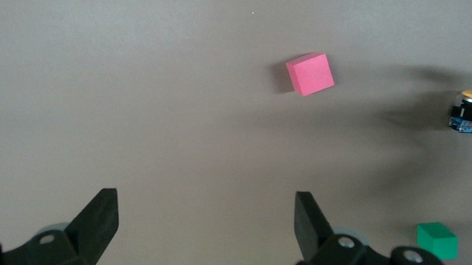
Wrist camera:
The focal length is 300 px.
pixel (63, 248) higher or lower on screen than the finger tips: lower
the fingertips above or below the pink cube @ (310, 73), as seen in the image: below
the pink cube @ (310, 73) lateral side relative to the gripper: right
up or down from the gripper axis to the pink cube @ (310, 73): up
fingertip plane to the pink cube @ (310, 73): 372 millimetres
